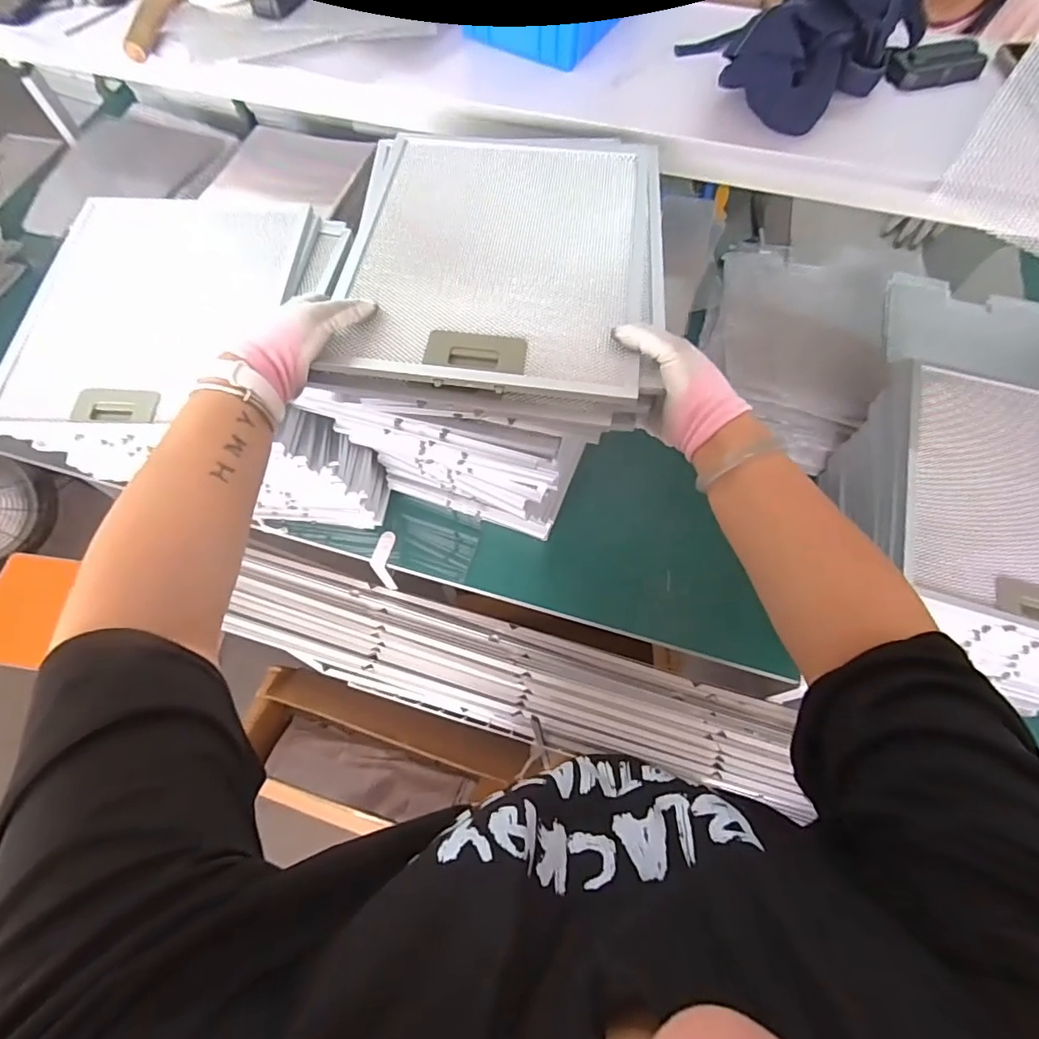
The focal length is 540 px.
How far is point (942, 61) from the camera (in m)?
0.62
